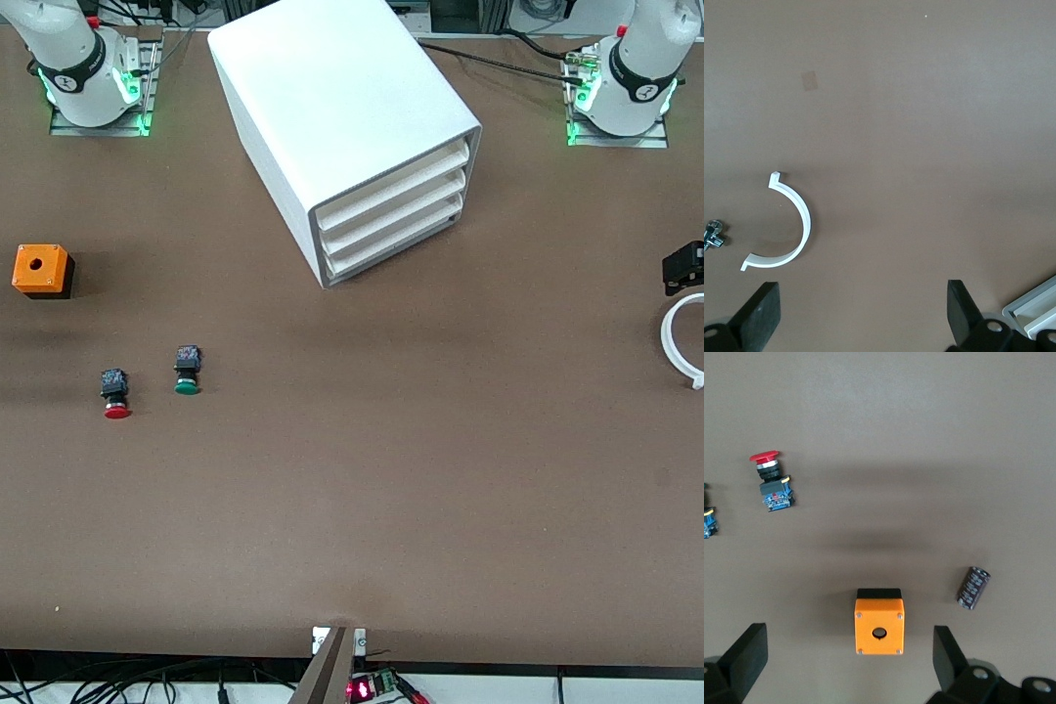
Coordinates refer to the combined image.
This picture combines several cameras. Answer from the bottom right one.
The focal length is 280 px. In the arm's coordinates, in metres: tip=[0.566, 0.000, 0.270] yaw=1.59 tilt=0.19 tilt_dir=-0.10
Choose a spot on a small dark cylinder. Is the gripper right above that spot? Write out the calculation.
Small dark cylinder: at (973, 587)
Spot straight below the gripper: (866, 515)
Error right in the image ≈ 0.164 m
Error up in the image ≈ -0.111 m
Image right, in the arm's axes = (cos(yaw), sin(yaw)) = (cos(1.59), sin(1.59)) = (-0.019, 1.000)
Image up, in the arm's axes = (-sin(yaw), cos(yaw)) = (-1.000, -0.019)
Move = error right * image right + error up * image up = 0.164 * (-0.019, 1.000) + (-0.111) * (-1.000, -0.019) = (0.108, 0.166) m
New position = tip + move = (0.566, 0.000) + (0.108, 0.166) = (0.674, 0.166) m
Length of the move = sqrt(0.108^2 + 0.166^2) = 0.198 m
Lined up (within 0.02 m)? 0.198 >= 0.02, so no
